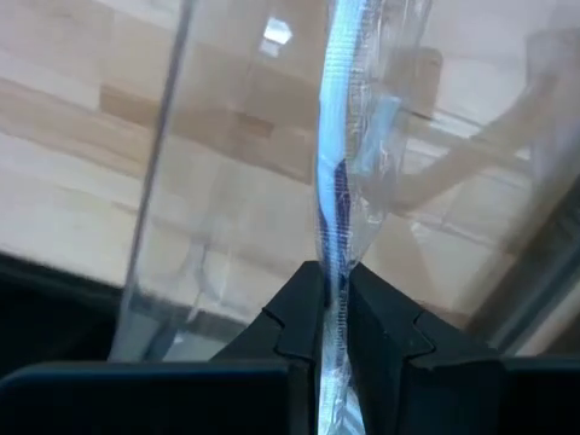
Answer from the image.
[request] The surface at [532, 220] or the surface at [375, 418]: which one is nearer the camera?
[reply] surface at [375, 418]
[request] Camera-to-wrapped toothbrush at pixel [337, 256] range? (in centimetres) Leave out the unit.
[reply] 9.5
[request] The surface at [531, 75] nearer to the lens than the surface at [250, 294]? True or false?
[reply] true
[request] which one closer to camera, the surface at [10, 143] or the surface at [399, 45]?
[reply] surface at [399, 45]
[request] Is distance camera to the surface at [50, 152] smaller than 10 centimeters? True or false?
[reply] false
